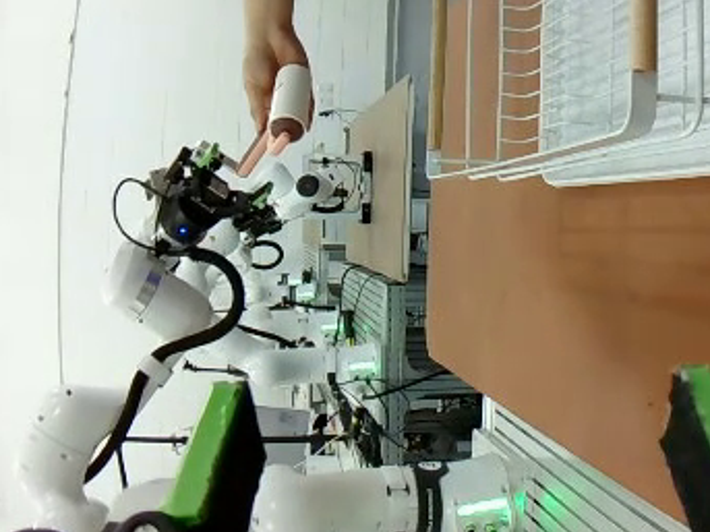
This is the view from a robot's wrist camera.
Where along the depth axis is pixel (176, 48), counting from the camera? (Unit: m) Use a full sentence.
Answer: From the lens, pixel (176, 48) is about 3.697 metres away.
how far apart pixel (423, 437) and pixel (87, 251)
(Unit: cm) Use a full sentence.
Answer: The distance separating pixel (423, 437) and pixel (87, 251) is roughly 227.4 centimetres.
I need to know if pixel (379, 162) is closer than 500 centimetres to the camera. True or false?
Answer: True.
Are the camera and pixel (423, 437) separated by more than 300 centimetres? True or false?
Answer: False.
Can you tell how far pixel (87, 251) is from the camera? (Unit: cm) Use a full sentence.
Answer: Along the camera's viewing axis, pixel (87, 251) is 365.1 centimetres out.
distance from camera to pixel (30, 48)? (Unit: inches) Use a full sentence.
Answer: In this image, the depth of pixel (30, 48) is roughly 137.5 inches.
